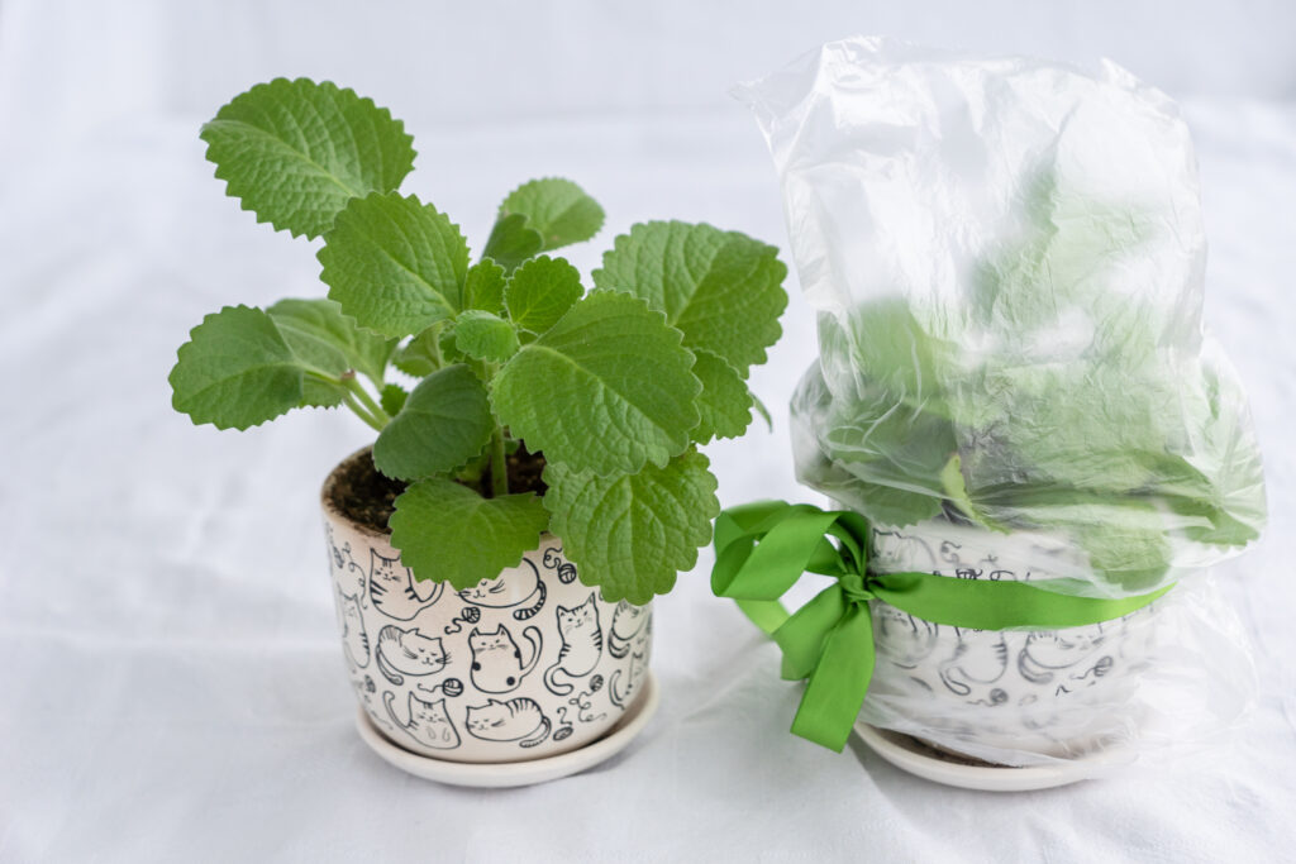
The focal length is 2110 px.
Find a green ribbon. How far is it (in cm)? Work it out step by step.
Position in the image: (844, 606)
Edge pixels: (711, 587), (1154, 598)
Size in the image = √((1154 − 711)² + (598 − 587)²) = 443 px
Actual size ≈ 14.8 cm
Distance from the camera = focal length × actual size ÷ size in the image = 2110 × 14.8 ÷ 443 = 70.5 cm
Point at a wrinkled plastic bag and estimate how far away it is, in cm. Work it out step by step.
Position in the image: (1019, 381)
Edge pixels: (925, 49), (1113, 744)
Size in the image = √((1113 − 925)² + (744 − 49)²) = 720 px
Actual size ≈ 22.7 cm
Distance from the camera = focal length × actual size ÷ size in the image = 2110 × 22.7 ÷ 720 = 66.5 cm
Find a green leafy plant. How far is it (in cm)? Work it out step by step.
Position in the image: (486, 348)
Edge pixels: (206, 142), (714, 478)
Size in the image = √((714 − 206)² + (478 − 142)²) = 609 px
Actual size ≈ 19.0 cm
Distance from the camera = focal length × actual size ÷ size in the image = 2110 × 19.0 ÷ 609 = 65.8 cm
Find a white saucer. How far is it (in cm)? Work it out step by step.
Position in the image: (517, 769)
Edge pixels: (384, 759), (651, 717)
Size in the image = √((651 − 384)² + (759 − 717)²) = 270 px
Actual size ≈ 9.1 cm
Distance from the camera = focal length × actual size ÷ size in the image = 2110 × 9.1 ÷ 270 = 71.1 cm
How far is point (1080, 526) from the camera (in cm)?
65.0
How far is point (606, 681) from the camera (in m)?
0.705
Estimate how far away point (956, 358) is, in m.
0.651
